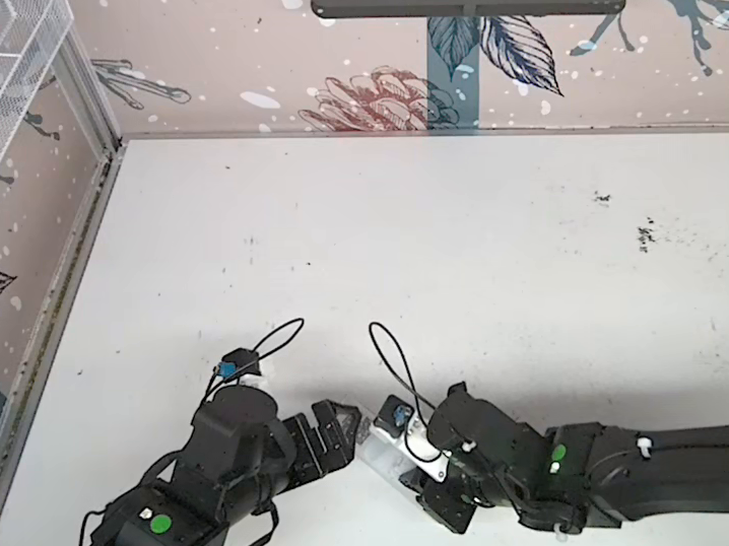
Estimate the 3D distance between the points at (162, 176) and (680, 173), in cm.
85.4
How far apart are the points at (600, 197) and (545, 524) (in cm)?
61.9
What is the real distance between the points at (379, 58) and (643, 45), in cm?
42.3
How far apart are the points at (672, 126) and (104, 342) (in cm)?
97.7
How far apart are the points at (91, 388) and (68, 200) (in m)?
0.376
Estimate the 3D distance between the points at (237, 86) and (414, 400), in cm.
70.0
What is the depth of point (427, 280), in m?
1.058
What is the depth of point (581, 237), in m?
1.105
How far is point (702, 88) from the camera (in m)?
1.239
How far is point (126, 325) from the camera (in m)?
1.016
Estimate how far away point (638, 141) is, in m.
1.272
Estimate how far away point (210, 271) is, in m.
1.086
